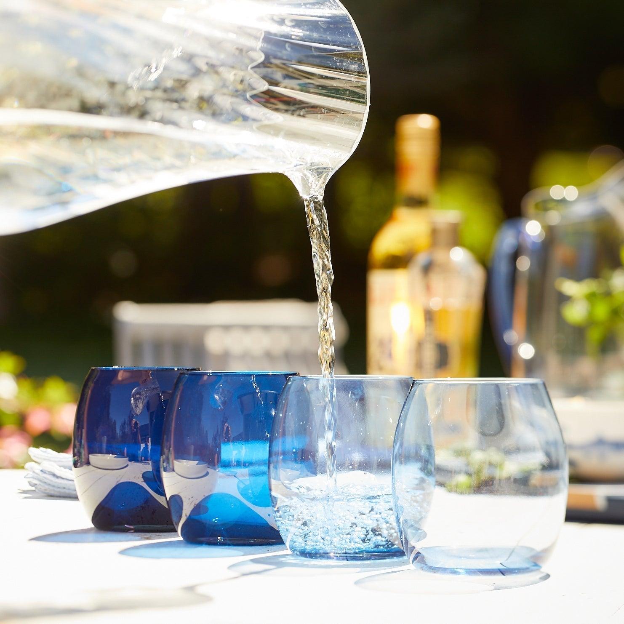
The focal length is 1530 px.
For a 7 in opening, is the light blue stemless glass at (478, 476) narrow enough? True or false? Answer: True
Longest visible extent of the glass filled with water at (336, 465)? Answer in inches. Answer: 3.9
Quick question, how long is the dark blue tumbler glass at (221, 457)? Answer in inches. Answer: 3.8
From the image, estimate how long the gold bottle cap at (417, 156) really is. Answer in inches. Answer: 3.4
